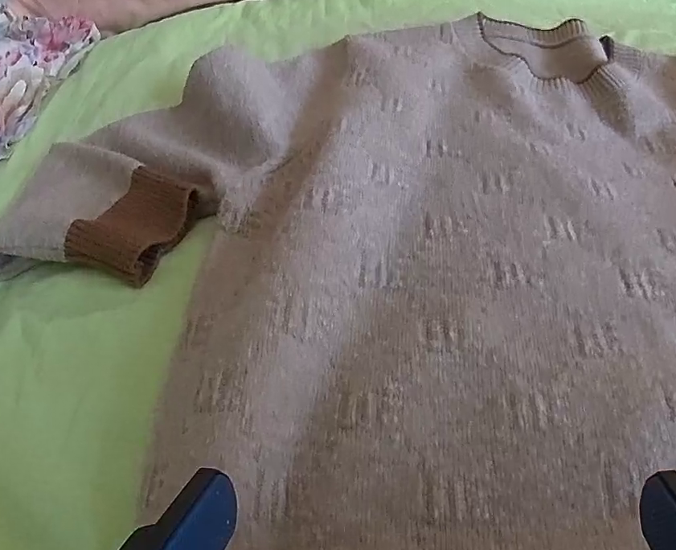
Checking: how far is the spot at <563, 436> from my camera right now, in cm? roughly 16.3 centimeters
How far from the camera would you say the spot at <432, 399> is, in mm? roughly 184 millimeters
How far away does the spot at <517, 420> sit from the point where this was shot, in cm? roughly 17.2 centimeters
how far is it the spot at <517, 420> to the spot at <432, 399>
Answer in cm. roughly 3.4 centimeters
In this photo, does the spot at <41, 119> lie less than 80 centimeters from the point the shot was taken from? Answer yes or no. yes
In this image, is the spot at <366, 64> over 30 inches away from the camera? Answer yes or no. no
